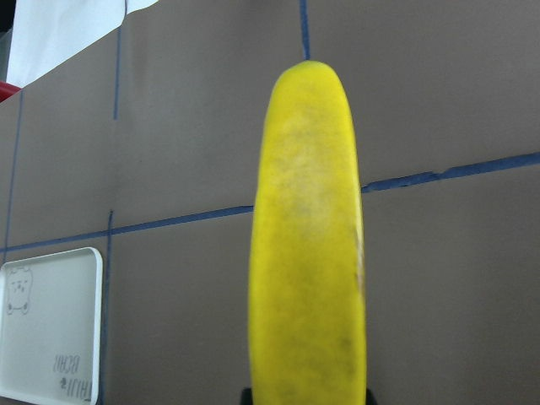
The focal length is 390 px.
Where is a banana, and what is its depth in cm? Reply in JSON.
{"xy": [306, 259], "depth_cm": 11.8}
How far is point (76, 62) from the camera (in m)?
0.809
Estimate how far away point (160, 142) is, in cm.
61.3
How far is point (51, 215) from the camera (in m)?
0.770
